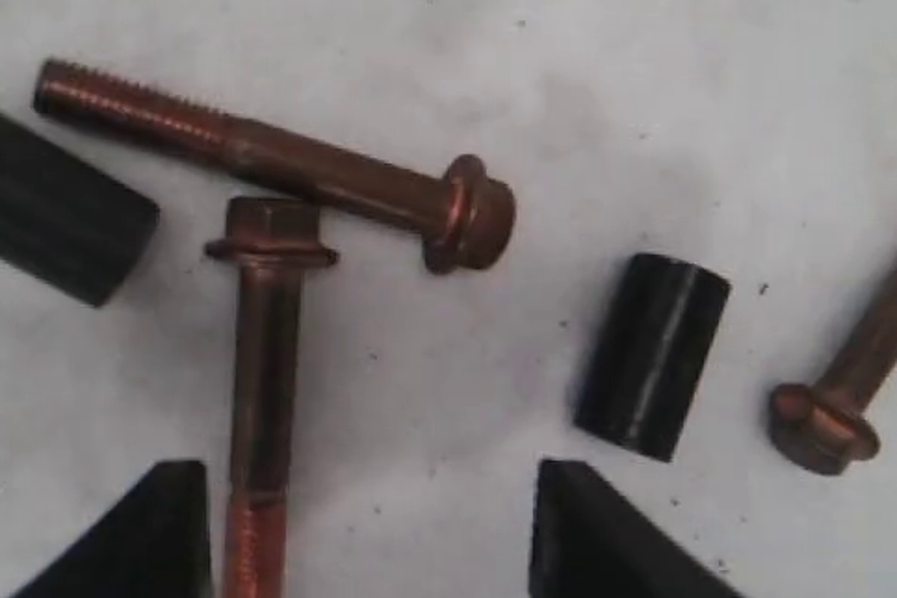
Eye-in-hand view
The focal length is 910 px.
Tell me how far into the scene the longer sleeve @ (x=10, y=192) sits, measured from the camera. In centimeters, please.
Estimated at 12 cm.
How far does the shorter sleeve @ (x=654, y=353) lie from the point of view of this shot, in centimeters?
It's 16 cm away.
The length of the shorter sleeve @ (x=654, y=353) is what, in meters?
0.03 m or so.
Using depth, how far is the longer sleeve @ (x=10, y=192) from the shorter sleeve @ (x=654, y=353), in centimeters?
It comes to 11 cm.
